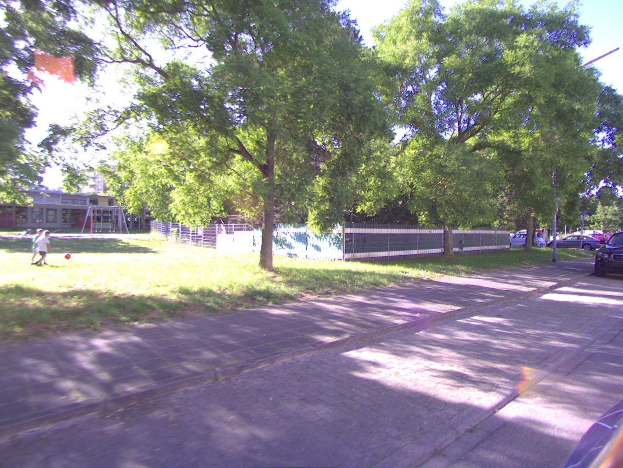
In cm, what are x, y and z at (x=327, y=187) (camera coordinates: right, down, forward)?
(39, -107, 934)

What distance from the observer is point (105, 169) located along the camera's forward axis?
33.6ft

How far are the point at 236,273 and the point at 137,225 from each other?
2188 inches

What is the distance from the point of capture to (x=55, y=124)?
9217mm

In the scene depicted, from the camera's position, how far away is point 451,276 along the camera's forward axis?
36.9ft

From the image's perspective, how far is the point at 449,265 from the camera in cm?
1406

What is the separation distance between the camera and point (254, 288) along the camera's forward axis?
25.2 feet

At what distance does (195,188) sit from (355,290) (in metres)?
7.23

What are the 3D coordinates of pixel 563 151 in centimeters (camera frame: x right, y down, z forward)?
(822, -259, 1292)

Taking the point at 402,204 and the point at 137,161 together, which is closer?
the point at 137,161

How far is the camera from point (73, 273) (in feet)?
31.3

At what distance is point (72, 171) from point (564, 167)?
52.2ft

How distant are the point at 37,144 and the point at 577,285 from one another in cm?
1461

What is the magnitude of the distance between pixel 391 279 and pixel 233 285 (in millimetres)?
4222

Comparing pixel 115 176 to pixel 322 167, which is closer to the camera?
pixel 322 167

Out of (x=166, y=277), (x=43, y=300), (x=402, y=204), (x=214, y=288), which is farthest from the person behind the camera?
(x=402, y=204)

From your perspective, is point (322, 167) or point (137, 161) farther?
point (137, 161)

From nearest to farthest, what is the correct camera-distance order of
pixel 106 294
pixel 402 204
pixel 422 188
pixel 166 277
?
pixel 106 294
pixel 166 277
pixel 422 188
pixel 402 204

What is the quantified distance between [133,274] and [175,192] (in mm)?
3828

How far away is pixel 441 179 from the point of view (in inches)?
508

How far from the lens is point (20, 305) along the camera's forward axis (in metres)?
5.62

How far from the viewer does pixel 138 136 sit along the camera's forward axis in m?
11.0

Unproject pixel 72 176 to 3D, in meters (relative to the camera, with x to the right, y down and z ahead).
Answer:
(-6.23, -1.45, 9.82)
